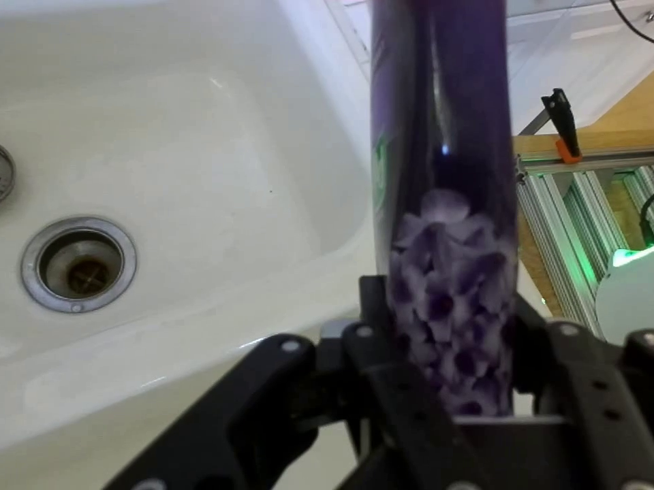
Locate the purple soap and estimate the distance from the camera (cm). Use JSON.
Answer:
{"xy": [441, 137], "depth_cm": 12.4}

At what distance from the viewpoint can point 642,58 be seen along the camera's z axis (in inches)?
53.53

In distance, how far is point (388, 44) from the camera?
13.4cm

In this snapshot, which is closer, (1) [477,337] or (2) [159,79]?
(1) [477,337]

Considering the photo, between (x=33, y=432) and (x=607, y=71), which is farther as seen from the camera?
(x=607, y=71)

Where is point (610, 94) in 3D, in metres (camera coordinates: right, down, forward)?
(0.875, -0.464, 1.512)

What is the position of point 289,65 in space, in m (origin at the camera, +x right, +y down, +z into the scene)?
(-0.040, -0.194, 0.542)

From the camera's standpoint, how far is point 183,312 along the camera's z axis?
39.8cm

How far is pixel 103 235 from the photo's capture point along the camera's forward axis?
0.575m

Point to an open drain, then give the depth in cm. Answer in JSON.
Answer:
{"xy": [78, 265], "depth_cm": 57.3}

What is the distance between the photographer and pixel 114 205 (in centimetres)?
58.8

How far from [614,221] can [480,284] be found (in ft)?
2.122

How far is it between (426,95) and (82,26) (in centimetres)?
54.5

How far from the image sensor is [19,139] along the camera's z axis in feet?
1.914

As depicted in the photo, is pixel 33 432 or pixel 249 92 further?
pixel 249 92

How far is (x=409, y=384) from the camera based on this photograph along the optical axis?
0.320 feet

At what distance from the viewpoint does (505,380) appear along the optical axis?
0.428 ft

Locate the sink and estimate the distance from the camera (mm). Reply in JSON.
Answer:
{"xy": [145, 381], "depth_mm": 375}

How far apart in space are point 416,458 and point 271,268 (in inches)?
20.70

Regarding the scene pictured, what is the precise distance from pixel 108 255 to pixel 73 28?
24.6 centimetres
